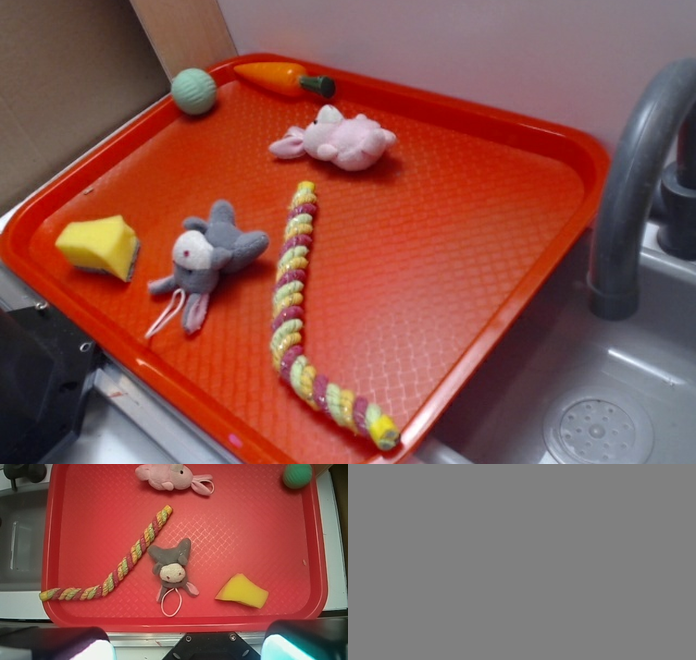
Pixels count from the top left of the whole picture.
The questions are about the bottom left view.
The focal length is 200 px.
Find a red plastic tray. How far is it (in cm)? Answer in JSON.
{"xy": [66, 510], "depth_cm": 32.3}
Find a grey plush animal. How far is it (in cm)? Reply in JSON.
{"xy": [173, 568], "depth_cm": 26.9}
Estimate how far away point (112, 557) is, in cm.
31.1
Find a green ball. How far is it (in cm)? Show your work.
Pixel: (297, 472)
Edges: (283, 474), (311, 474)
Apparent size = 311 - 283 = 28 px
Real size ≈ 4.2 cm
Distance from the camera = focal length · real size / apparent size = 200 · 4.2 / 28 = 30.0 cm
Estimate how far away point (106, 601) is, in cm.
30.5
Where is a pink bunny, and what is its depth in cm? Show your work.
Pixel: (165, 473)
Edges: (135, 469), (213, 479)
Apparent size = √((213 - 135)² + (479 - 469)²) = 79 px
Real size ≈ 11.9 cm
Distance from the camera = focal length · real size / apparent size = 200 · 11.9 / 79 = 30.1 cm
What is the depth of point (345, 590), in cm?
29.9
